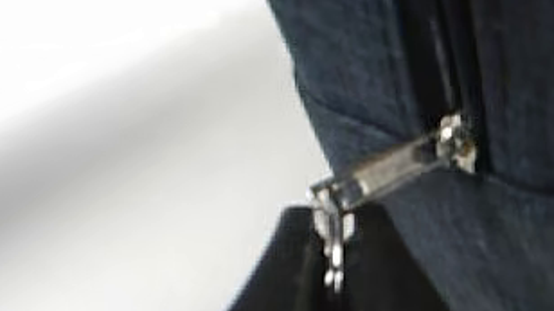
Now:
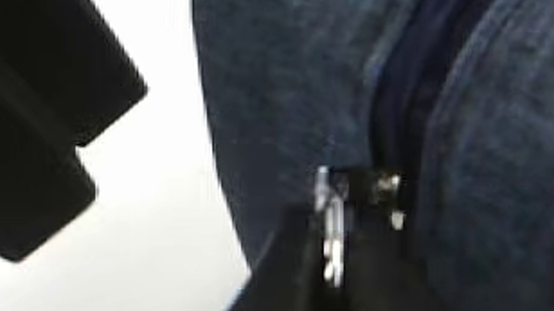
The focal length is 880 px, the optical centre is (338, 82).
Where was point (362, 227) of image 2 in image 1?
on the gripper
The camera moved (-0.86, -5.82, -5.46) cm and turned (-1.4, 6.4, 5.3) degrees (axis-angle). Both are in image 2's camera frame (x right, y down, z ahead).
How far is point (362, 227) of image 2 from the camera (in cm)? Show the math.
Same point in image 1: it moves with the camera, so can't triangulate
Depth by eye ≈ 10.8 cm
